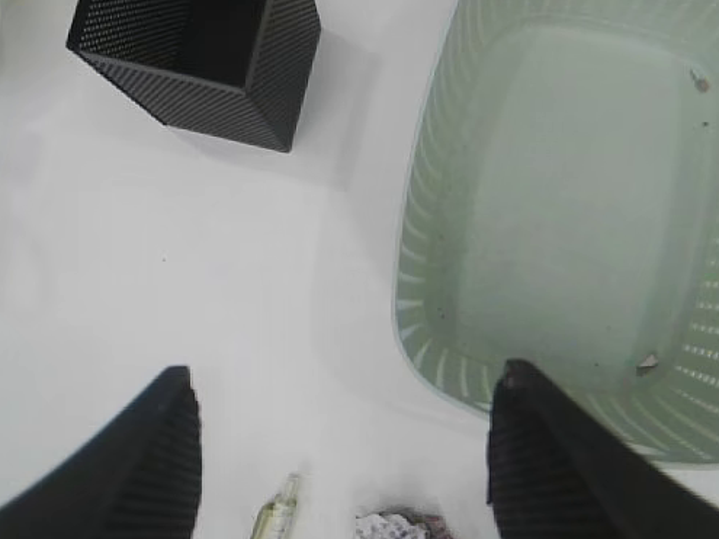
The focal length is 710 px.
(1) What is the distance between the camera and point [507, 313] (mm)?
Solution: ~352 mm
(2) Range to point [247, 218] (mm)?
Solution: ~366 mm
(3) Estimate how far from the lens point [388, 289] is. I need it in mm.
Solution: ~358 mm
